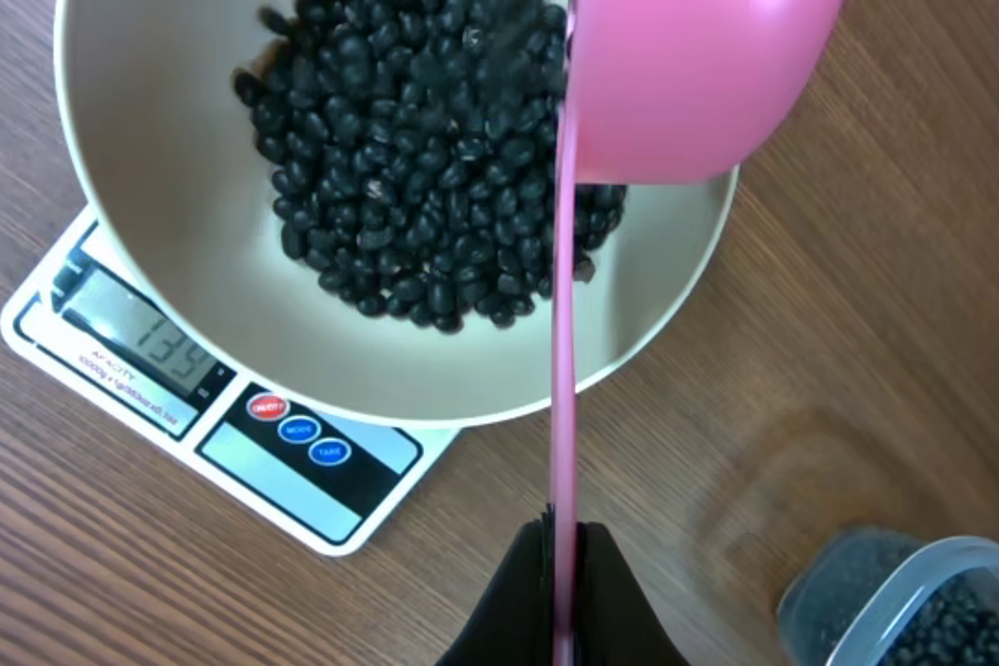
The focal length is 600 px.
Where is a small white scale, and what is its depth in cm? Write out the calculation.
Pixel: (319, 468)
Opposite edges: (31, 274), (400, 499)
Apparent span = √((400 − 31)² + (499 − 274)²) = 432 px
Actual span ≈ 15.2 cm
Depth = focal length × actual span / apparent span = 600 × 15.2 / 432 = 21.1 cm
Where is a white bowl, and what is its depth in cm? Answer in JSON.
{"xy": [174, 172], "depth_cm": 16.4}
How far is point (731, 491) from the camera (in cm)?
29.7
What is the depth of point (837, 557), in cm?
29.8
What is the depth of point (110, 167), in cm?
14.1
